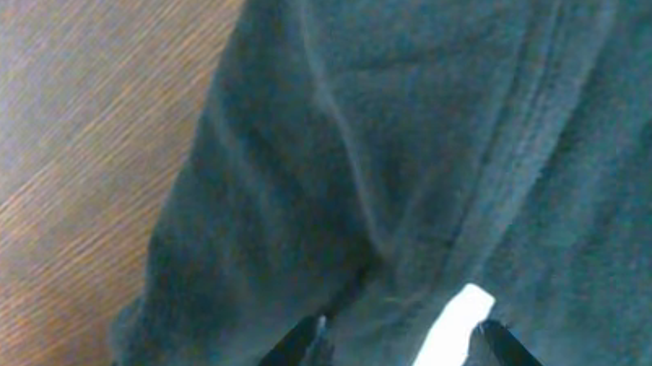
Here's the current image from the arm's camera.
Input: My fingers vs the fabric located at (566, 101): how far apart, left to right?
Output: Right by 34 millimetres.
Input: Along the direction of approach, how far does the fabric lie ahead of the tips?
Output: About 30 millimetres.
Input: In the wrist camera, up or down from the end effector centerline, how far is the fabric?
Output: Up by 36 millimetres.
